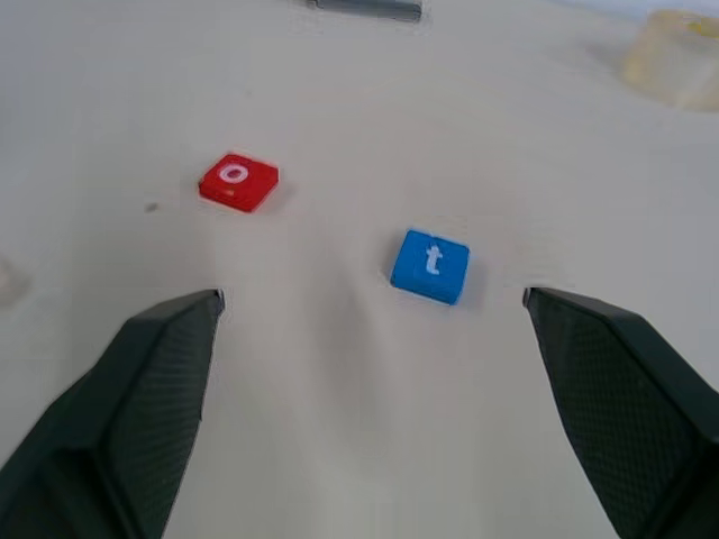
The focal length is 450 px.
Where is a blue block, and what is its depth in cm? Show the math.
Position in the image: (430, 266)
Endpoints: (398, 255), (464, 277)
Size in the image = sqrt((464 - 398)**2 + (277 - 255)**2) = 70 px
True size ~ 3.1 cm
Distance = focal length * true size / size in the image = 450 * 3.1 / 70 = 19.9 cm
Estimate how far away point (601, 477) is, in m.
0.07
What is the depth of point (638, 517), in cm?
6.4
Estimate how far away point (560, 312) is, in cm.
9.0
